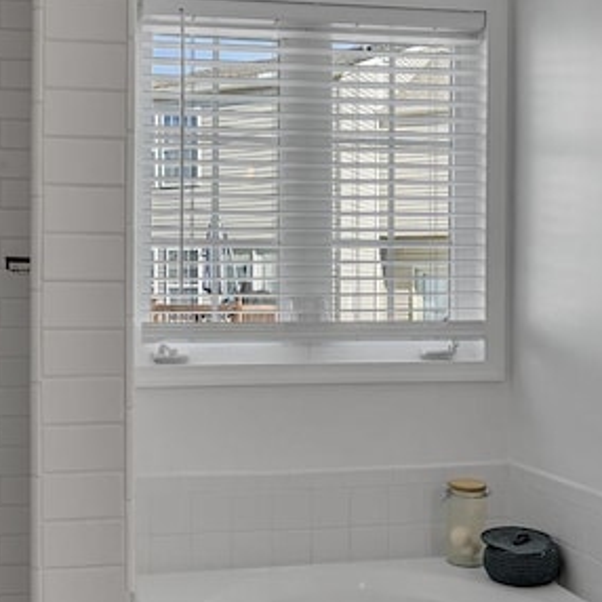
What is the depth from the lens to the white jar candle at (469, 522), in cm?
257.4
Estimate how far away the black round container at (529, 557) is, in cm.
239.8
